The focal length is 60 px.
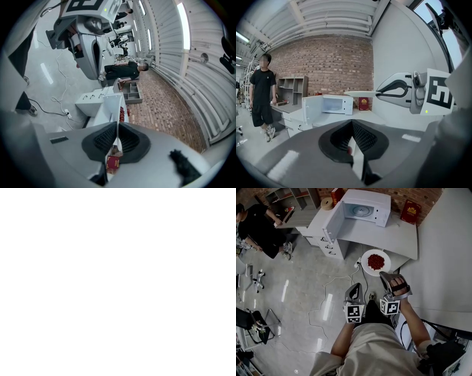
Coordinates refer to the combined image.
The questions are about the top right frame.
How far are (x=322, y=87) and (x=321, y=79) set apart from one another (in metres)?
0.159

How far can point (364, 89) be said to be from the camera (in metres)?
1.150

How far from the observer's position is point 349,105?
76.3 centimetres

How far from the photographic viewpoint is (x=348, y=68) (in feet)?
3.580

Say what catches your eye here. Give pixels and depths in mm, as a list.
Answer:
- plate (361,93): 163 mm

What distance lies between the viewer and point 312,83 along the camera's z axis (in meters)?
0.977

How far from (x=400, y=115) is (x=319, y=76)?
56.81 inches

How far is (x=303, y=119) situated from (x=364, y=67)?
1268 mm

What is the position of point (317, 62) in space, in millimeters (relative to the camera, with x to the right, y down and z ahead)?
(-763, -660, 974)

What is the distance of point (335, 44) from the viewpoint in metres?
1.025

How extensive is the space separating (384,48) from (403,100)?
1155 millimetres

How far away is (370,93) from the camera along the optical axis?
16.2 cm

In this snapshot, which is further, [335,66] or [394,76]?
[335,66]

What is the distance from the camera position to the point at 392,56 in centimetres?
66.6

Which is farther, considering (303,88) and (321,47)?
(321,47)

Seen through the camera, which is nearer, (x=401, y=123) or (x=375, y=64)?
(x=401, y=123)

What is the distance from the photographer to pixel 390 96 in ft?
0.465

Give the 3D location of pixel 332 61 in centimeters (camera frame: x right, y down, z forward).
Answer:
(-42.9, -65.5, 103.2)
